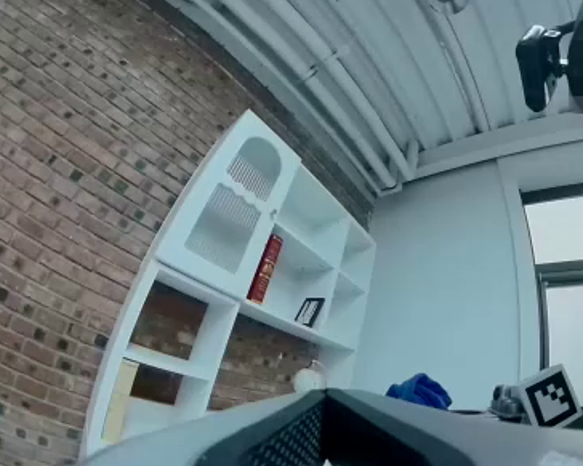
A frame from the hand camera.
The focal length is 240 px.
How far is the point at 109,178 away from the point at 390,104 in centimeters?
Best guess: 177.6 centimeters.

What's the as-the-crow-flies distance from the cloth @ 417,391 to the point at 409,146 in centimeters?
approx 195.2 centimeters

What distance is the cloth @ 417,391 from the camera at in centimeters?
23.9 centimeters from the camera.

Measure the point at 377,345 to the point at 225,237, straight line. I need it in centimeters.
Straight line: 103.4 centimeters.

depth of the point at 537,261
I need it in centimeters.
It's about 101.9 centimeters away.

